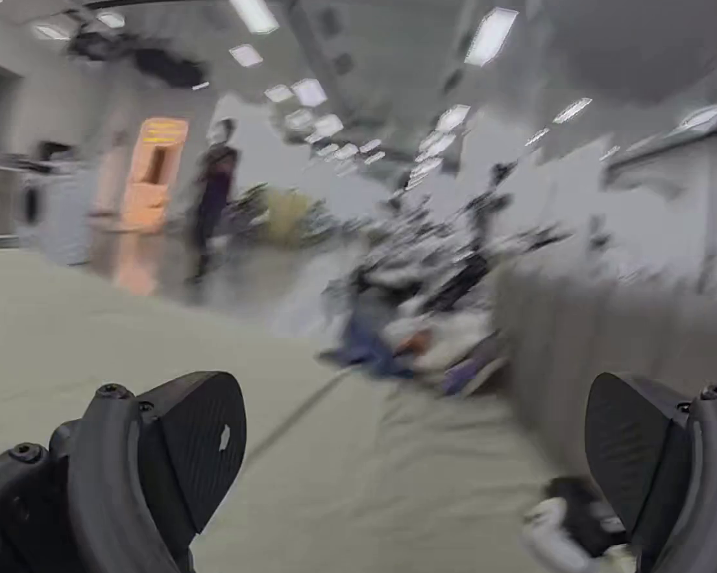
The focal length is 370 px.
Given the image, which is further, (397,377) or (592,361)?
(397,377)

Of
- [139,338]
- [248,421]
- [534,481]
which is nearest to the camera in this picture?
[534,481]

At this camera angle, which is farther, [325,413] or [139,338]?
[139,338]

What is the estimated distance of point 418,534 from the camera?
44.2 cm

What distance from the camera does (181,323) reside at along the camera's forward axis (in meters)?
1.169

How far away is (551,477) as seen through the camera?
56.3 cm

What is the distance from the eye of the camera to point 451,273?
9.155 ft

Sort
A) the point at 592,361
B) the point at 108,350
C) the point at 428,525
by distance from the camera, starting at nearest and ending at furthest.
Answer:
the point at 428,525
the point at 592,361
the point at 108,350

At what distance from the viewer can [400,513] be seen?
486 millimetres

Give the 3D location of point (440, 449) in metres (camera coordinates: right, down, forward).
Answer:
(0.151, 0.331, 0.691)

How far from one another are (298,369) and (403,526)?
629 millimetres

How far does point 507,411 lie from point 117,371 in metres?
0.879

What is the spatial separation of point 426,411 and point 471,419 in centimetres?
10.9

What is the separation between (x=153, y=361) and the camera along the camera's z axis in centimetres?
82.1

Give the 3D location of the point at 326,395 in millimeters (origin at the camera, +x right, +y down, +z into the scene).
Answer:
(-83, 268, 896)

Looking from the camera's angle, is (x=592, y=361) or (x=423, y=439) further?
(x=423, y=439)

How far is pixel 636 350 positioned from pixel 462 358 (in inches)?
22.43

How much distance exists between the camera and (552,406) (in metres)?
0.613

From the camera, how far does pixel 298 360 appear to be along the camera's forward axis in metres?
1.114

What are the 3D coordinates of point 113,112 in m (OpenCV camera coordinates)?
(-5.254, -3.237, 6.057)

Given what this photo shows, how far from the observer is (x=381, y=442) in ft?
2.298

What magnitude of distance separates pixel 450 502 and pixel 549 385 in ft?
0.965

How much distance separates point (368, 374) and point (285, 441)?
0.417m
